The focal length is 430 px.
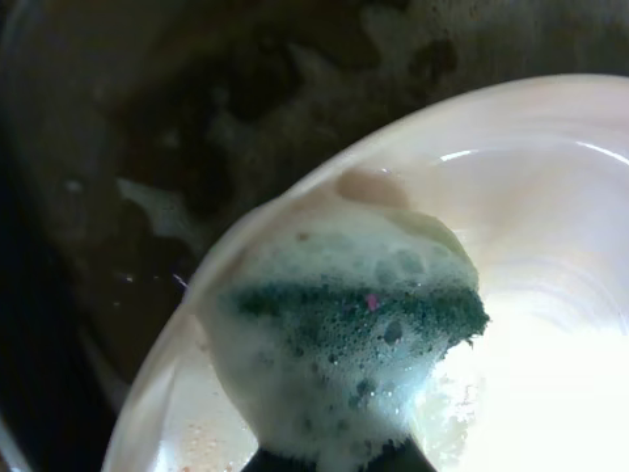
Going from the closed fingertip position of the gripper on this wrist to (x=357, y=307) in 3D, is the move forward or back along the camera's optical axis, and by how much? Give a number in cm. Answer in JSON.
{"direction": "back", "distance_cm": 2.3}

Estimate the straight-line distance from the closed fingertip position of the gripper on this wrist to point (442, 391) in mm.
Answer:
29

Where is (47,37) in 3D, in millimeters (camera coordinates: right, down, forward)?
(-44, -33, 73)

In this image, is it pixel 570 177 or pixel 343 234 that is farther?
pixel 570 177

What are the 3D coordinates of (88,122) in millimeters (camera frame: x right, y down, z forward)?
(-40, -20, 78)

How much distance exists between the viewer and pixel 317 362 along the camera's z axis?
7.1cm

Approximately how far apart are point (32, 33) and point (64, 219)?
0.103 ft

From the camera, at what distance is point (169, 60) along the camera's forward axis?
0.255ft

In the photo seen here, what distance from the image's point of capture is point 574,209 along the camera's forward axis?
0.334 feet

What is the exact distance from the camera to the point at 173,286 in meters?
0.088

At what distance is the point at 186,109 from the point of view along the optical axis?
0.264 ft

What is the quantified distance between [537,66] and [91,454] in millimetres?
129

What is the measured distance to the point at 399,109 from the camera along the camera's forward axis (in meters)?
0.089

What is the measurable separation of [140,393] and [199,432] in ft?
0.051

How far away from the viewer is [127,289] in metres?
0.087

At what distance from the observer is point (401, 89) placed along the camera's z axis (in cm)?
8.8

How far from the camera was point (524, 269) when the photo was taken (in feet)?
0.336

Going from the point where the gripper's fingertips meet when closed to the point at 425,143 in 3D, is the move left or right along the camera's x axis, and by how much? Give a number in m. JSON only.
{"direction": "right", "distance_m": 0.018}

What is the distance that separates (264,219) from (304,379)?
0.033 m

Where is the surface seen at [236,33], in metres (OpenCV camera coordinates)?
(-0.014, -0.037, 0.079)

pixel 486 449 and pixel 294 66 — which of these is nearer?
pixel 294 66

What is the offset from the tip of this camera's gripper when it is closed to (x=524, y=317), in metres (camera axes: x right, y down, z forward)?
(0.049, -0.013, 0.011)

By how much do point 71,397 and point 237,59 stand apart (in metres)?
0.074
